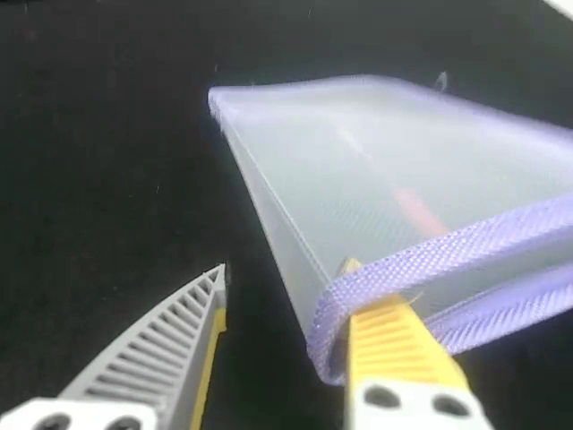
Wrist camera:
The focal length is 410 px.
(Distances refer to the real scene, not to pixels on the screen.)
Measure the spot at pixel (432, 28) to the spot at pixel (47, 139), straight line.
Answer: 15.6 inches.
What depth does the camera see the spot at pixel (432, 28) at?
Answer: 17.5 inches.
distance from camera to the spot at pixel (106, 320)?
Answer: 7.9 inches.
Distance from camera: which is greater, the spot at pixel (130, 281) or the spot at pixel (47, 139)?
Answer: The spot at pixel (47, 139).
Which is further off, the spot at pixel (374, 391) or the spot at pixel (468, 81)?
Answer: The spot at pixel (468, 81).
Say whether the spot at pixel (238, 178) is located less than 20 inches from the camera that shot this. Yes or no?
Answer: Yes.
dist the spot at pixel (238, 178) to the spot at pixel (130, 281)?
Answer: 3.6 inches.
